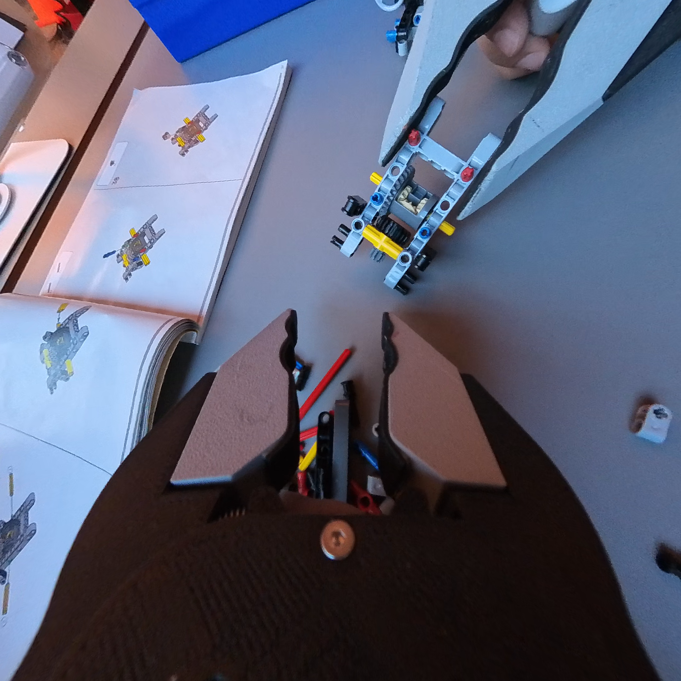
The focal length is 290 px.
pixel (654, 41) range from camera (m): 0.105
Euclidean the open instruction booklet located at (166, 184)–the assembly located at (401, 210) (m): 0.234
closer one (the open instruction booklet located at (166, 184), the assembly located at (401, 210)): assembly
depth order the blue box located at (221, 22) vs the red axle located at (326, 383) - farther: blue box
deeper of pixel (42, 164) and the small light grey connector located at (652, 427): pixel (42, 164)
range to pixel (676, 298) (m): 0.137
